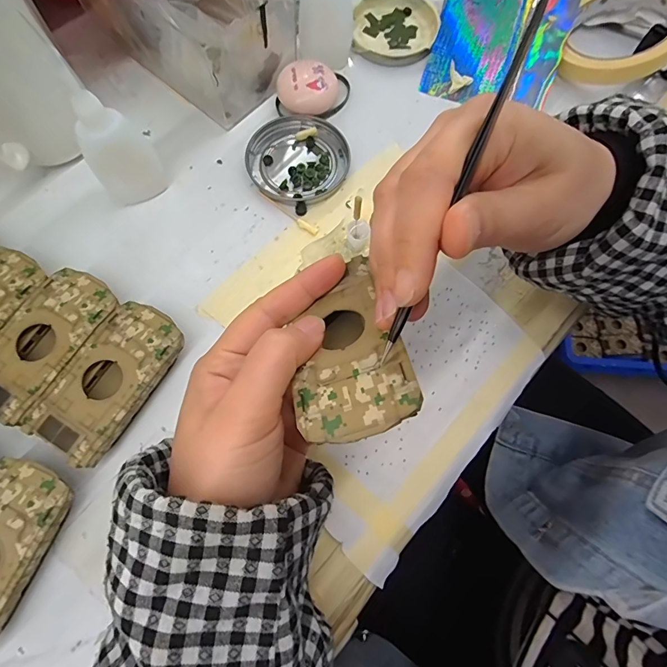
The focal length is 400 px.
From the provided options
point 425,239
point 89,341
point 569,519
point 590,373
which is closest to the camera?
point 425,239

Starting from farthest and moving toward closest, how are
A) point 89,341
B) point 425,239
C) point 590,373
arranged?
point 590,373, point 89,341, point 425,239

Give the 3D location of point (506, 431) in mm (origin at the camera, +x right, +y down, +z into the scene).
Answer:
(183, 104, 433)

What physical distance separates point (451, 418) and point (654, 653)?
135 millimetres

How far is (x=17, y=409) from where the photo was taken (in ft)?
0.77

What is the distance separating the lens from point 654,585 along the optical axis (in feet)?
0.67

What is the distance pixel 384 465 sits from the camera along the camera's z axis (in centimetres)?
25.5

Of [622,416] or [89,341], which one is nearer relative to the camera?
[89,341]

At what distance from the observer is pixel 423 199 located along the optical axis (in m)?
0.14

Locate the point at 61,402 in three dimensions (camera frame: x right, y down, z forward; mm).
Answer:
(-162, 41, 238)

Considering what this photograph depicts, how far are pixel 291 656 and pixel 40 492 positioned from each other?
0.564 ft

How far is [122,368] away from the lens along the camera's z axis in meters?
0.25

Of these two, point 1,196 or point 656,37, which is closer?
point 1,196

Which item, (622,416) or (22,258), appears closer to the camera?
(22,258)

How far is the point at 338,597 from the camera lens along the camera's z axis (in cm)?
23.1

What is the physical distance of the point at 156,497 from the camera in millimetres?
140

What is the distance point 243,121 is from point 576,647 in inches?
15.95

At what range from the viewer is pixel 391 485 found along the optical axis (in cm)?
25.1

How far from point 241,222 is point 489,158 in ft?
0.66

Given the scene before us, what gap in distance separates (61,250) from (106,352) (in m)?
0.09

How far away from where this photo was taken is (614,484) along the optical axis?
0.26m

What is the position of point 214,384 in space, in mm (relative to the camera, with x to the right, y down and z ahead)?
(-53, 23, 179)

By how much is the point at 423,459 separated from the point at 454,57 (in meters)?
0.33
